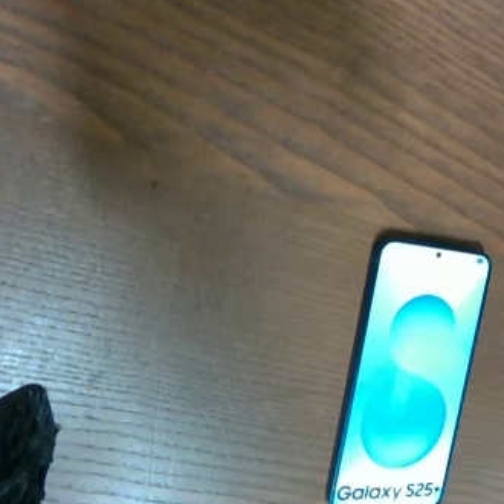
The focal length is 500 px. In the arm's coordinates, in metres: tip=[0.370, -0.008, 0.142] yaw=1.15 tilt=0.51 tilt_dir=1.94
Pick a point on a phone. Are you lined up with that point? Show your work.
Phone: pixel (425, 290)
Going straight down, the gripper lands at: (177, 286)
Offset right in the image ≈ 0.132 m
Offset up in the image ≈ -0.009 m
Image right, in the arm's axes = (cos(yaw), sin(yaw)) = (cos(1.15), sin(1.15)) = (0.408, 0.913)
Image up, in the arm's axes = (-sin(yaw), cos(yaw)) = (-0.913, 0.408)
Move = offset right × image right + offset up × image up = 0.132 × (0.408, 0.913) + (-0.009) × (-0.913, 0.408) = (0.062, 0.117) m
New position = tip + move = (0.370, -0.008) + (0.062, 0.117) = (0.432, 0.109) m
Length of the move = √(0.062² + 0.117²) = 0.132 m
Lined up (within 0.02 m)? 0.132 ≥ 0.02, so no
